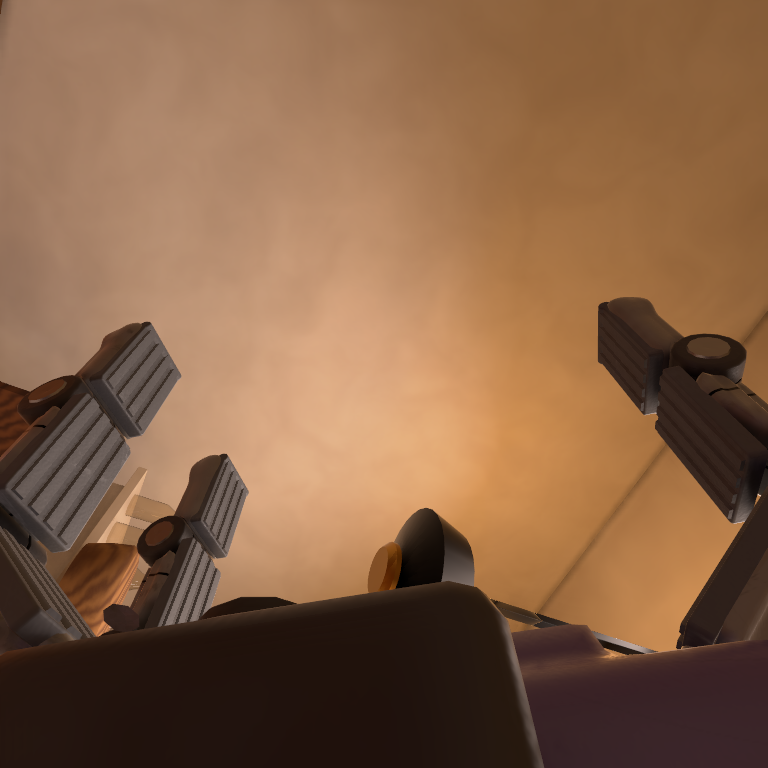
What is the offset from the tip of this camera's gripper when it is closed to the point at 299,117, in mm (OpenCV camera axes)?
(-333, -1039, 1719)

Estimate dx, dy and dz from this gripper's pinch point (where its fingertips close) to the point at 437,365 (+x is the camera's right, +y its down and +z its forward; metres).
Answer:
(0.256, -0.087, 2.162)

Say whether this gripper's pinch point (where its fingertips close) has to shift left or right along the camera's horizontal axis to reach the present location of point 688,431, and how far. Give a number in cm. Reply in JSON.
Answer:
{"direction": "right", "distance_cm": 6.4}

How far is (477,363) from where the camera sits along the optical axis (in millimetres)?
2329

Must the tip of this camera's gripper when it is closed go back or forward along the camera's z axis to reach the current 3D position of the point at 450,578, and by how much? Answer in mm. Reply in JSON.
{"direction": "forward", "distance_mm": 1117}

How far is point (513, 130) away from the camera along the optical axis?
195.1cm

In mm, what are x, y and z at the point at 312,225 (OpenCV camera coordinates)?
(-303, -671, 2028)

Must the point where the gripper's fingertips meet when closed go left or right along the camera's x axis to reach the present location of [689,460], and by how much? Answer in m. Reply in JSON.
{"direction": "right", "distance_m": 0.066}

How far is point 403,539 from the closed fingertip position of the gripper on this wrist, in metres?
1.44

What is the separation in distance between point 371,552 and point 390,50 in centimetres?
239.9

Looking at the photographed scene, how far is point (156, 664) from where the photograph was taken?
0.03 meters

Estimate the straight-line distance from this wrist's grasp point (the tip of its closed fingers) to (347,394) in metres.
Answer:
2.19

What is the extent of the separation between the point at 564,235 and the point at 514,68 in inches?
27.25

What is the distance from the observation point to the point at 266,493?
2514 millimetres

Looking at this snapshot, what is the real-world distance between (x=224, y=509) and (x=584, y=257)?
231.4 centimetres

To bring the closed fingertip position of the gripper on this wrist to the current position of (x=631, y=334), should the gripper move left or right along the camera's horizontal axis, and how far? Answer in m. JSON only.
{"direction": "right", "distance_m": 0.062}

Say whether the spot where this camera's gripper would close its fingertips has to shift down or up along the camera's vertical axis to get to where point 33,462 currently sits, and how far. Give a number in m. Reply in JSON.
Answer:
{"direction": "down", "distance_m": 0.018}

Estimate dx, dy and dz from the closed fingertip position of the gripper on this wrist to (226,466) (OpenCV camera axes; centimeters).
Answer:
(-5.8, 3.2, 1.3)

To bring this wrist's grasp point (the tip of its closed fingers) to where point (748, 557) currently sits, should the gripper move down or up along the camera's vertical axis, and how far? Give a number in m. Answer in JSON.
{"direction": "down", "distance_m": 0.029}

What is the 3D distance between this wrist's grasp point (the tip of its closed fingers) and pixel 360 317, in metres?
2.07
